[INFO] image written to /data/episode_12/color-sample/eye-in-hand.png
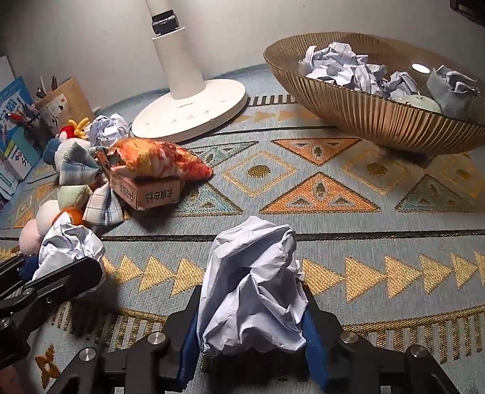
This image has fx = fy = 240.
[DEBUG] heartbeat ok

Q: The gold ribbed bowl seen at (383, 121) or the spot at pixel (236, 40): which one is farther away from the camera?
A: The spot at pixel (236, 40)
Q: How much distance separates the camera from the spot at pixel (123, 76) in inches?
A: Approximately 14.6 inches
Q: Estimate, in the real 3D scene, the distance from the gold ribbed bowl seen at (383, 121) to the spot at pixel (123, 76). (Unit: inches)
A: Approximately 16.9 inches
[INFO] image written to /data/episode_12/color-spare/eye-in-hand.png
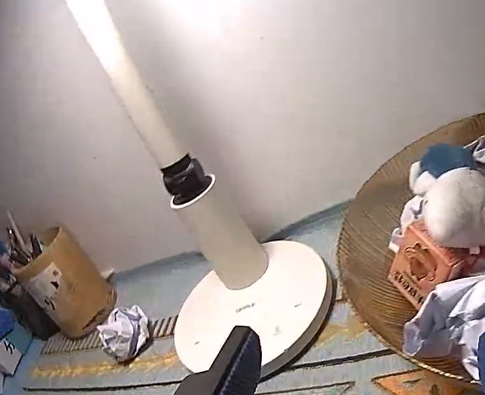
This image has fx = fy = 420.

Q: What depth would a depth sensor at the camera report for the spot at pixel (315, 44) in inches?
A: Approximately 13.2 inches
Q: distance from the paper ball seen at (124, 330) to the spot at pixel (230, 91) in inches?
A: Approximately 10.0 inches
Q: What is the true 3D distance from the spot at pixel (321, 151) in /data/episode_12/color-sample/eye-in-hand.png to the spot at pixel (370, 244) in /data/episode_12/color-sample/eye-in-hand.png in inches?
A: Approximately 3.9 inches
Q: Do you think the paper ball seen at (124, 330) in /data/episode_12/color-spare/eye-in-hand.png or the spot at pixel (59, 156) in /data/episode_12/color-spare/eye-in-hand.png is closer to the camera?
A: The paper ball seen at (124, 330) in /data/episode_12/color-spare/eye-in-hand.png
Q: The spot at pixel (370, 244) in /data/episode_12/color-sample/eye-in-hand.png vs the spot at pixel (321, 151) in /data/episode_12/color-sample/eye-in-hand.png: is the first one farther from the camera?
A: No
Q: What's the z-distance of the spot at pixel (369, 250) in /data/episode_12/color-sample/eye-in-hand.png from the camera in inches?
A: Approximately 5.3 inches
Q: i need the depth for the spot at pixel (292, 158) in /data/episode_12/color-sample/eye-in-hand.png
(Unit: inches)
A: Approximately 8.1 inches
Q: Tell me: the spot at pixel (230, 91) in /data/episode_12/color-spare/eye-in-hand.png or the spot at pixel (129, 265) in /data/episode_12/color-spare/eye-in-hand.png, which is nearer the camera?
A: The spot at pixel (230, 91) in /data/episode_12/color-spare/eye-in-hand.png
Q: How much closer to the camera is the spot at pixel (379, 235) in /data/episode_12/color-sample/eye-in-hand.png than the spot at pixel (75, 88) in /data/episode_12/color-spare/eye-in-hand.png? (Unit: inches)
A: 11.0 inches
